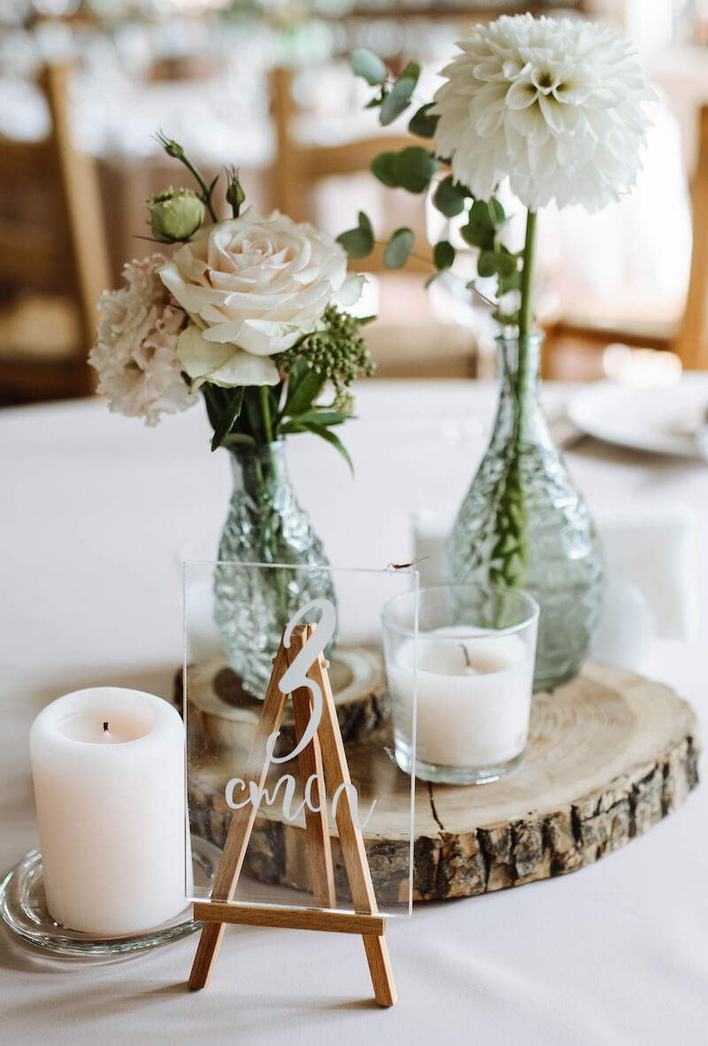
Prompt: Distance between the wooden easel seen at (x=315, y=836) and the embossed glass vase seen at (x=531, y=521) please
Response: Around 24.1cm, point to point.

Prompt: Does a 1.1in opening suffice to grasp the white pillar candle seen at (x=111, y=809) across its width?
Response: No.

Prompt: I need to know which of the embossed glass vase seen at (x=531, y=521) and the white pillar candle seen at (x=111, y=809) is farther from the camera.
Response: It would be the embossed glass vase.

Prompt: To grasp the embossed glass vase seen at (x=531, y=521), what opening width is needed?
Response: Something like 7.2cm.

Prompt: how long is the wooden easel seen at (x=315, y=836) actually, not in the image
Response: It's 15.4cm long.

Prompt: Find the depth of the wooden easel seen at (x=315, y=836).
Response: Its depth is about 61.4cm.

